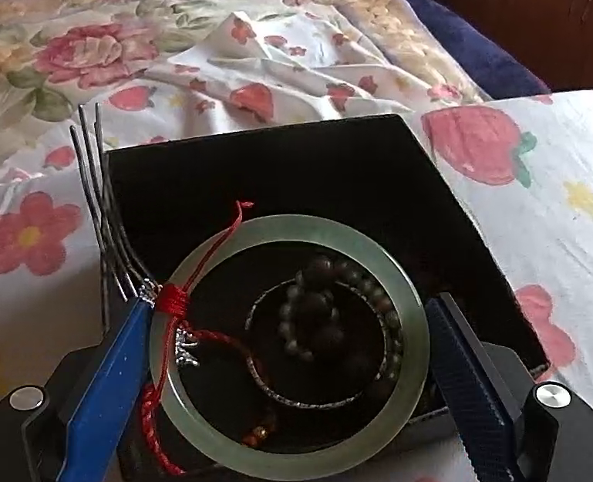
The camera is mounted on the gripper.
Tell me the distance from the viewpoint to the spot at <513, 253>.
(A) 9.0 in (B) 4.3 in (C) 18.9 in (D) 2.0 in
A
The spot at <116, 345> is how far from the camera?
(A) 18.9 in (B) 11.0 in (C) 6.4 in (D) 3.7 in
D
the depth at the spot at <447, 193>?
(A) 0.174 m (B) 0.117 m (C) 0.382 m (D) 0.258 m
A
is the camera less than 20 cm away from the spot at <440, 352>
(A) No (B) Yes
B
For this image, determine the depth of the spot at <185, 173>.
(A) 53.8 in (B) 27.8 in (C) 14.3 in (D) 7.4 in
D
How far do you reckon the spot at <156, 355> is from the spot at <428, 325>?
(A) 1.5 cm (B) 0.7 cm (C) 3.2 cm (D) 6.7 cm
D
